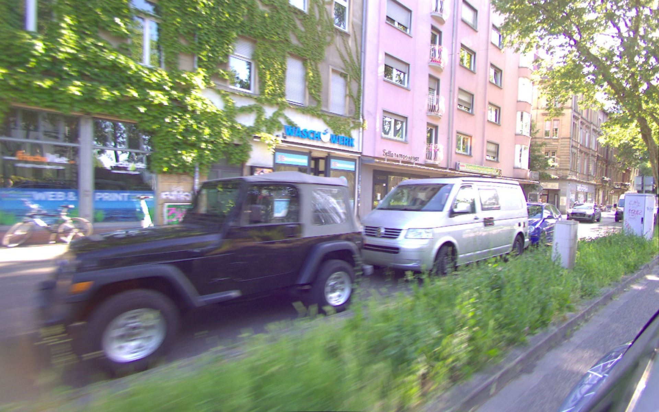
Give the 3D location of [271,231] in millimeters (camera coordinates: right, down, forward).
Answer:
(-614, 328, 3887)

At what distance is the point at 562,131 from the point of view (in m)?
40.7

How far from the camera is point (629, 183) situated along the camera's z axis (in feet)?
221

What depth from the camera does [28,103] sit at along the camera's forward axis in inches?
334

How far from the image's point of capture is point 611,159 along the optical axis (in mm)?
56343

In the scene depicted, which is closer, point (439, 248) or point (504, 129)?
point (439, 248)

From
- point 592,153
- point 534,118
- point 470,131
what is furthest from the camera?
point 592,153

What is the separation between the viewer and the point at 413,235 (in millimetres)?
6104

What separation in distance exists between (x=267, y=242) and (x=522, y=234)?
732 centimetres

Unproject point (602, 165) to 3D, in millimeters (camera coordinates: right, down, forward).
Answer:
(42258, -5371, 51943)

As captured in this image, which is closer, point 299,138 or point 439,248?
point 439,248

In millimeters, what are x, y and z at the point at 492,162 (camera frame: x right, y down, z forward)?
(12754, -2899, 25969)

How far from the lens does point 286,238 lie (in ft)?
13.1

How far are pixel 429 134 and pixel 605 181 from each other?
44.0 m

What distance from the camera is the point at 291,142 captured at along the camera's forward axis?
1366 cm

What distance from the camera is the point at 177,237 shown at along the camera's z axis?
11.0ft

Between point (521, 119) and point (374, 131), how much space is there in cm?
1921

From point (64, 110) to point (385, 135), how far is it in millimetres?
13110

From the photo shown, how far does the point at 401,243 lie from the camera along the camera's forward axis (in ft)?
19.5

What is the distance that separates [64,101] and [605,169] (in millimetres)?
69016

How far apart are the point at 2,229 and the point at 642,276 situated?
14.9 m

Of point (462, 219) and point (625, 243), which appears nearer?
point (462, 219)

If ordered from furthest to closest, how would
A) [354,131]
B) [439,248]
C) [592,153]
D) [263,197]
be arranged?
[592,153]
[354,131]
[439,248]
[263,197]
